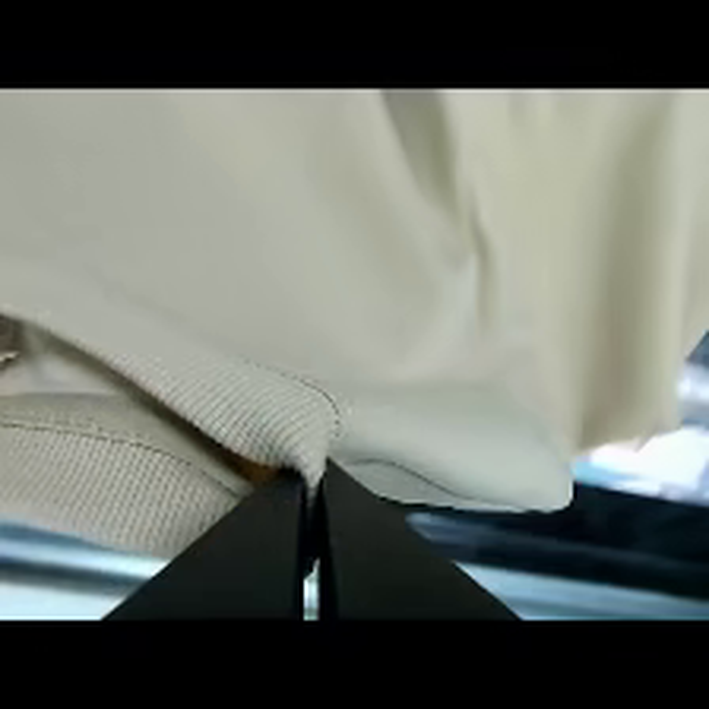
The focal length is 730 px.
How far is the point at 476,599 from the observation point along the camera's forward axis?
0.142m

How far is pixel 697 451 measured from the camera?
1.414 ft
